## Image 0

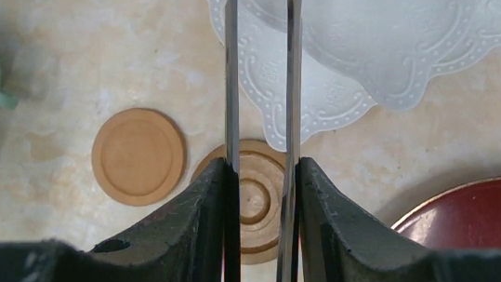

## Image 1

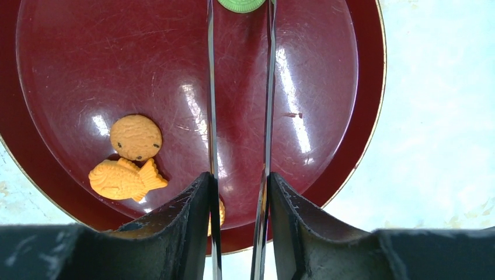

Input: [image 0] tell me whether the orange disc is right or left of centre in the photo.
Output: left
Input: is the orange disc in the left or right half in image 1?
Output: left
